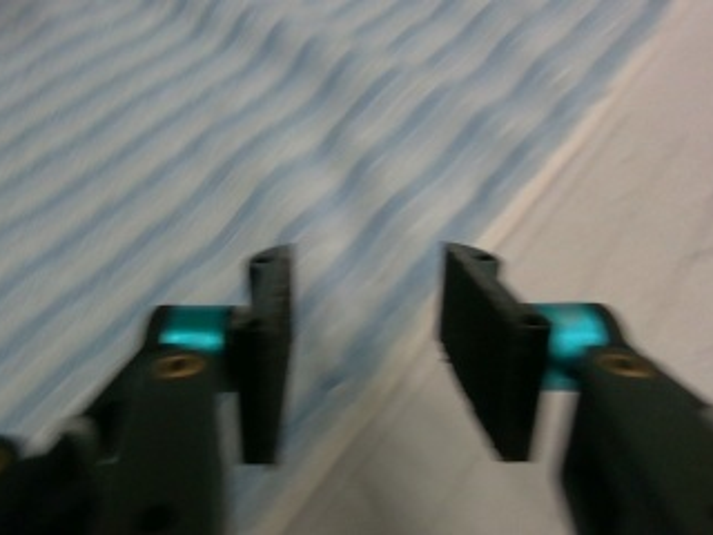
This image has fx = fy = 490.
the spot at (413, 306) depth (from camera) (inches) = 5
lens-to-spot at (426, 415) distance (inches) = 5
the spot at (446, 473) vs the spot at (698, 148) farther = spot at (698, 148)
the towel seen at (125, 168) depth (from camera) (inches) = 6
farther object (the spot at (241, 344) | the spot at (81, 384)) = spot at (81, 384)
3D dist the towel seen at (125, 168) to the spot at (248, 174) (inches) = 2
